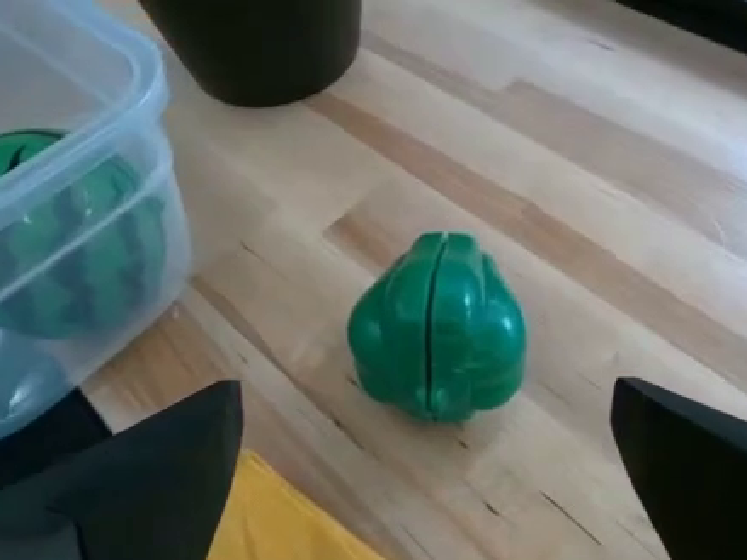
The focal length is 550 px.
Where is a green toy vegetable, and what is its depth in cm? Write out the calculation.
Pixel: (434, 348)
Endpoints: (381, 401), (503, 280)
Size in pixels = √((503 - 381)² + (401 - 280)²) = 172 px
Actual size ≈ 4.6 cm
Distance = focal length × actual size / size in pixels = 550 × 4.6 / 172 = 14.7 cm
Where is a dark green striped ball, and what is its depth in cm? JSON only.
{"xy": [34, 239], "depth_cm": 12.6}
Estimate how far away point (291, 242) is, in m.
0.21
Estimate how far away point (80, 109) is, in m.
0.18
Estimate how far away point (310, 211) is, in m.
0.21
